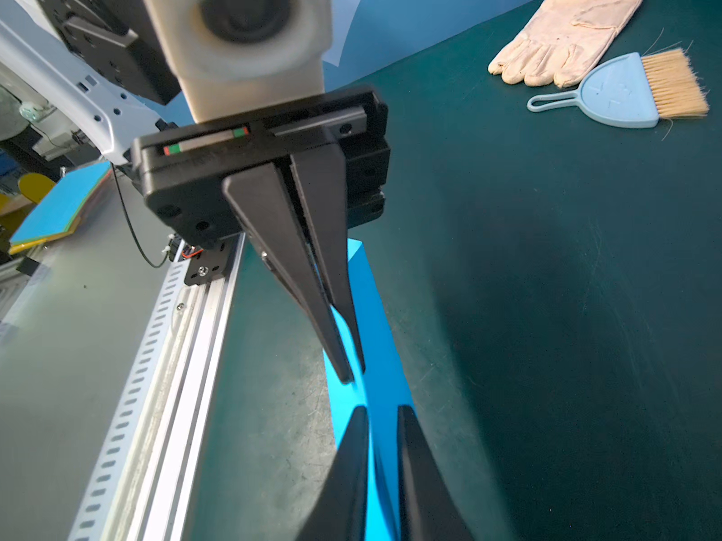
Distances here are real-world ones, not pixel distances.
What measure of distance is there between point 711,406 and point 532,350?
10.5 cm

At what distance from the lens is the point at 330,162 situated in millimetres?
116

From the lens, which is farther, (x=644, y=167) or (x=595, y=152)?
(x=595, y=152)

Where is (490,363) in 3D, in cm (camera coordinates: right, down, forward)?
(10.9, 7.2, 25.2)

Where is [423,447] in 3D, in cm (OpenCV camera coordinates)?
(1.7, 4.3, 8.1)

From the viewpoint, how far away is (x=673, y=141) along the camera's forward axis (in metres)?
0.291

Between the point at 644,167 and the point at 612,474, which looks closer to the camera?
the point at 612,474

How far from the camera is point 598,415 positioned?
20.8 cm

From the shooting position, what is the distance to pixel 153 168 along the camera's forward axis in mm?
115

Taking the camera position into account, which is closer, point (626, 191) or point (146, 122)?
point (626, 191)

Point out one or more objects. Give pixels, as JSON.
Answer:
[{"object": "blue strip", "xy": [377, 299]}]

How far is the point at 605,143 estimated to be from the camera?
1.053ft

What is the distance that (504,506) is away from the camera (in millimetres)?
204

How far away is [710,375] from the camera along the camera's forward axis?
0.645 feet

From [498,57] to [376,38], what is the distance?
0.254 metres

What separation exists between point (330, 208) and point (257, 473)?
0.264m

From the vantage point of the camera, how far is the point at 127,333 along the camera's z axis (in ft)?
1.487

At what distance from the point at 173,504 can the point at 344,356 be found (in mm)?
298
